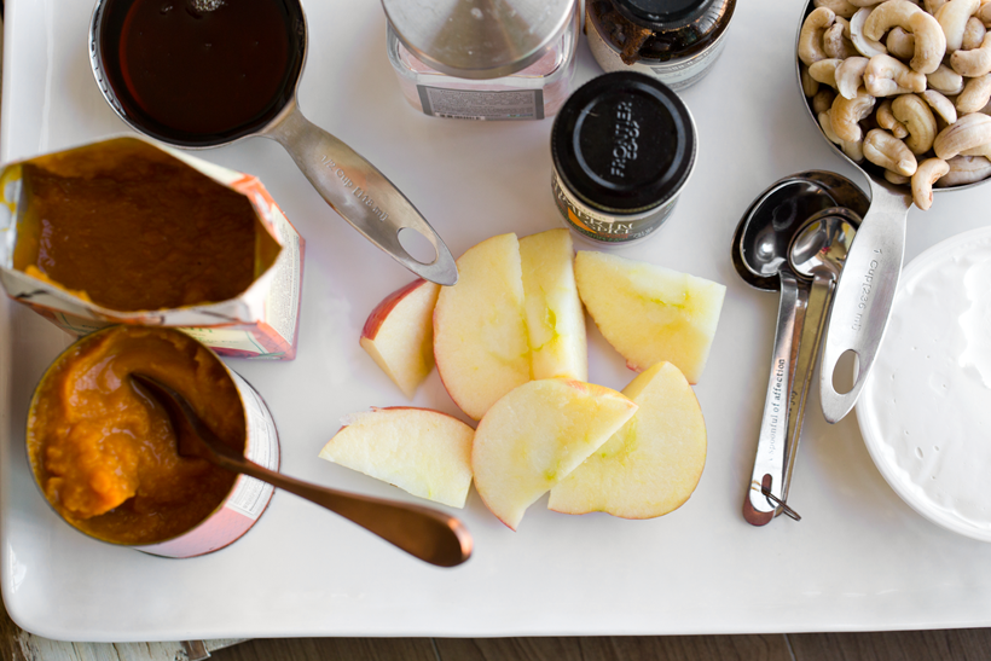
What would you say the width of the open can seen at x=115, y=453 is?
A) 75 mm
B) 43 mm
A) 75 mm
Edge to edge, how wide is the jar with dark contents seen at x=620, y=157?
A) 47 mm
B) 77 mm
A) 47 mm
Please estimate the real-world length of the measuring spoon seen at x=765, y=274, taking its longest visible dimension.
A) 135 mm
B) 214 mm
A) 135 mm
Let me know the depth of the cashew nut seen at x=915, y=122.
A) 90 mm
B) 169 mm
C) 48 mm
D) 316 mm
D) 316 mm
Tell me which of the measuring spoon seen at x=765, y=274 and the jar with dark contents seen at x=620, y=157 sits nearer to the lens.
A) the measuring spoon
B) the jar with dark contents
B) the jar with dark contents
Whats the length of the apple slice seen at x=482, y=326
A) 132 mm
B) 68 mm
C) 254 mm
D) 35 mm
B) 68 mm
Tell me how wide the apple slice seen at x=482, y=326 is.
A) 18 mm
B) 35 mm
C) 9 mm
B) 35 mm
I'm wondering how far the cashew nut seen at x=915, y=122 is from the jar with dark contents seen at x=620, y=157.
A) 217 mm
B) 107 mm
C) 53 mm
D) 440 mm
B) 107 mm
